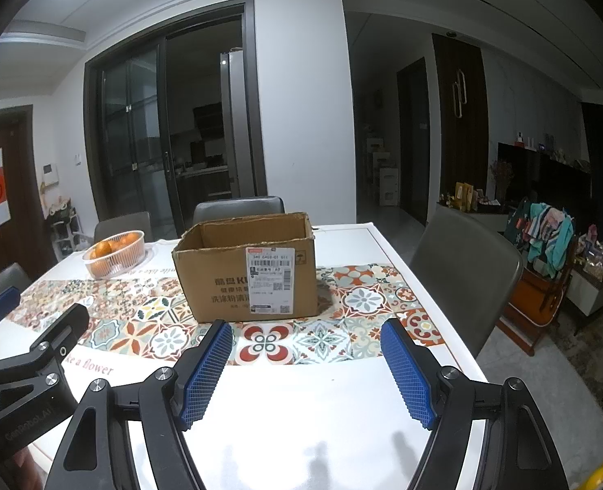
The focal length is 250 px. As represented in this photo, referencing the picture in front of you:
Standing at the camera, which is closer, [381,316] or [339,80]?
[381,316]

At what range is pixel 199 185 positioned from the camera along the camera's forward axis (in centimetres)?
347.0

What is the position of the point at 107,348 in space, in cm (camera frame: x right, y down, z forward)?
(-38.1, 19.8, 35.2)

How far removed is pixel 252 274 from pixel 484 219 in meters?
2.54

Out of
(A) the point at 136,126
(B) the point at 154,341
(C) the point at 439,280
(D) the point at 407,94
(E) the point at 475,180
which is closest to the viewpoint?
(B) the point at 154,341

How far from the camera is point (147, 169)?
1665 mm

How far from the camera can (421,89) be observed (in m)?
2.33

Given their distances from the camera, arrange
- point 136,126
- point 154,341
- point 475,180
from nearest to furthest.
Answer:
point 154,341
point 136,126
point 475,180

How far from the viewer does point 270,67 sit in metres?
1.31

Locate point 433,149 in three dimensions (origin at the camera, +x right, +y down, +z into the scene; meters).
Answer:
(1.461, -1.079, 2.382)

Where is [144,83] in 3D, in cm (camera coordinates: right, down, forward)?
(-122.4, -127.8, 137.8)

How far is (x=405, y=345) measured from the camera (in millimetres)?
89

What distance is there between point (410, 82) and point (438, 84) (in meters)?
0.81

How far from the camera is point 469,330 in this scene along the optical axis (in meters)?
0.38

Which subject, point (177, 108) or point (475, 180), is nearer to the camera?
point (475, 180)

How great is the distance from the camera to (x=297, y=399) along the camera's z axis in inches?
11.03

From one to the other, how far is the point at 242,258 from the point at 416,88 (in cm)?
326.2

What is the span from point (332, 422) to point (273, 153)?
154.4cm

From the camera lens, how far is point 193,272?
1.263 ft

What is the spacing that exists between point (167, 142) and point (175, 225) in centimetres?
65.7

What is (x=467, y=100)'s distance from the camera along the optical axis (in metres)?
1.91

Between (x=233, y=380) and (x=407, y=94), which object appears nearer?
(x=233, y=380)

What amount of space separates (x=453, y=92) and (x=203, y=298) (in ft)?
9.13
